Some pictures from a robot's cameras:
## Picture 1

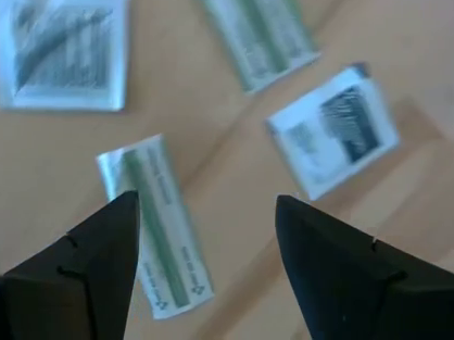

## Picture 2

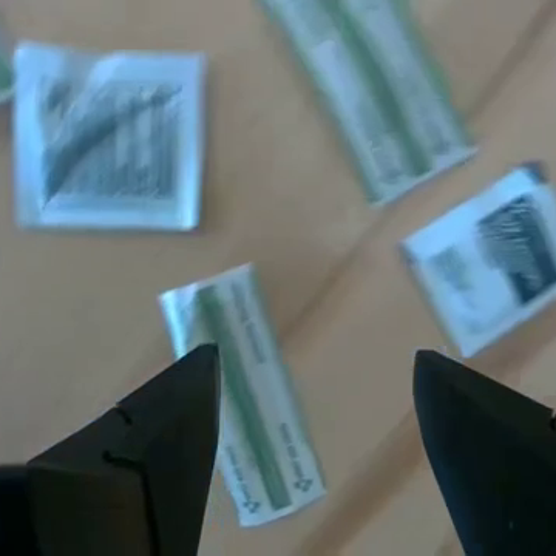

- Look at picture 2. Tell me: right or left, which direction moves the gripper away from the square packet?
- Left.
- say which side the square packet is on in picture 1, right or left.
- Right.
